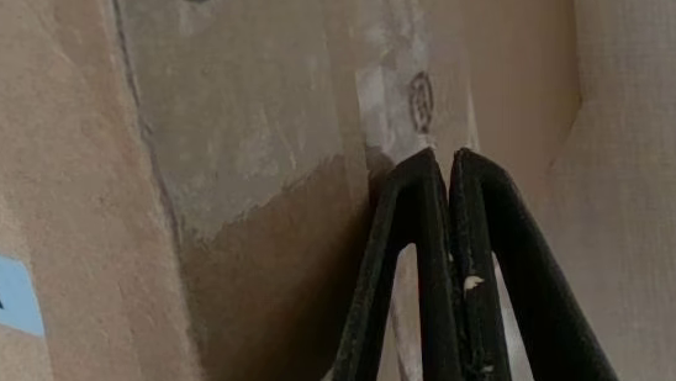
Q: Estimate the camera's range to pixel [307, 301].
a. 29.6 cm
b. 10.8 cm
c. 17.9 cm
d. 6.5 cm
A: b
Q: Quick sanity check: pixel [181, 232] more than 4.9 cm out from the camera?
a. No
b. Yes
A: b
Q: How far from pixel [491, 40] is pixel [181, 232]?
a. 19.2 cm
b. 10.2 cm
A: b
